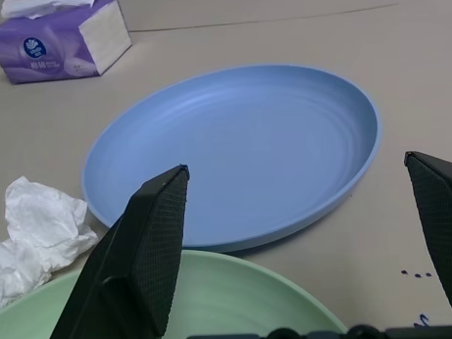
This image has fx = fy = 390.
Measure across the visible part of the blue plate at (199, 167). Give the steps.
Real size ≈ 18.1 cm
Edges: (85, 196), (379, 123)
Size in the image = √((379 - 85)² + (196 - 123)²) = 303 px
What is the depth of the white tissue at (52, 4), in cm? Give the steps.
Real size ≈ 11.0 cm
Edges: (1, 11), (94, 0)
Size in the image = √((94 - 1)² + (11 - 0)²) = 94 px
Depth = focal length × real size / size in the image = 390 × 11.0 / 94 = 45.6 cm
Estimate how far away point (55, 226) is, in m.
0.19
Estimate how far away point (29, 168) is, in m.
0.30
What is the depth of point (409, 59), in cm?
34.7
